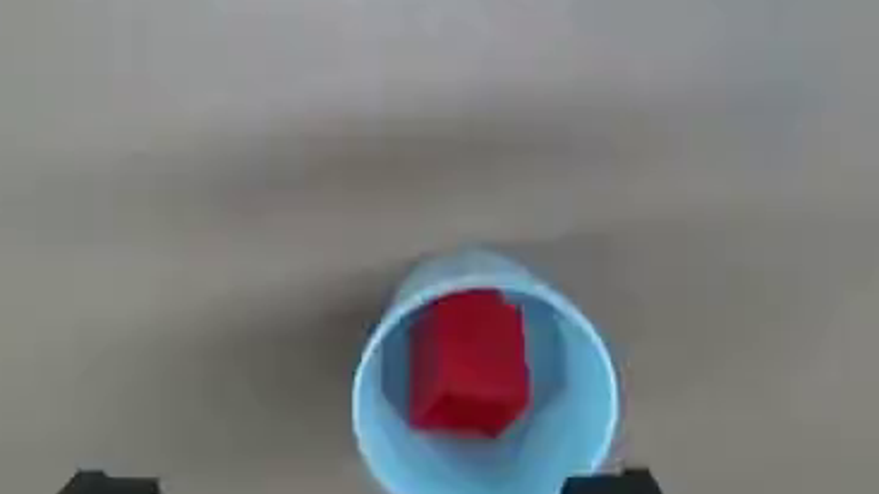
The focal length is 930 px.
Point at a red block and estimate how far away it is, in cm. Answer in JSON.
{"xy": [470, 382], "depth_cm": 29.2}
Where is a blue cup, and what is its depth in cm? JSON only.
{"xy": [463, 483], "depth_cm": 29.8}
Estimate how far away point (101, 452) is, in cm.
35.3
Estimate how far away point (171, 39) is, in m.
0.328
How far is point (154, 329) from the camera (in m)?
0.346
